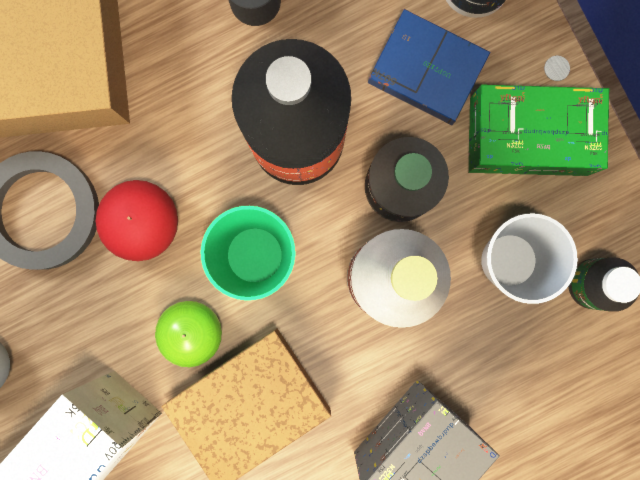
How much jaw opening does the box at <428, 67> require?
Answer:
Probably around 0.089 m.
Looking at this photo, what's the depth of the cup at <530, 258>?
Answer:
Approximately 1.020 m.
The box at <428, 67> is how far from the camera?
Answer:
Roughly 1.002 m.
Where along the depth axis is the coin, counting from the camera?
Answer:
Maybe 1.029 m.
